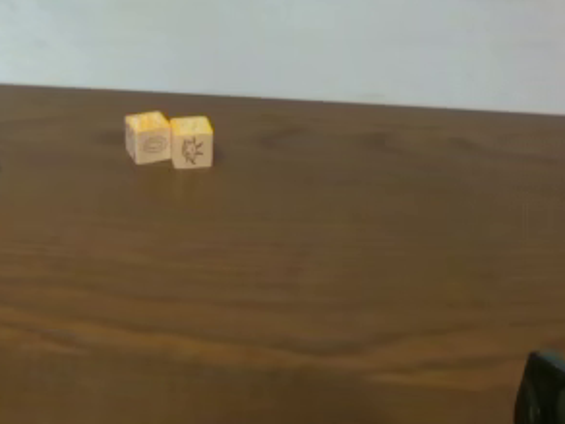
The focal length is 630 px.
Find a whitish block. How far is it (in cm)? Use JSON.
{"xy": [146, 124], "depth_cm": 47.5}
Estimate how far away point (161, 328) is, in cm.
34.1
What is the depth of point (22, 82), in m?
0.618
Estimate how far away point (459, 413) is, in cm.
29.4
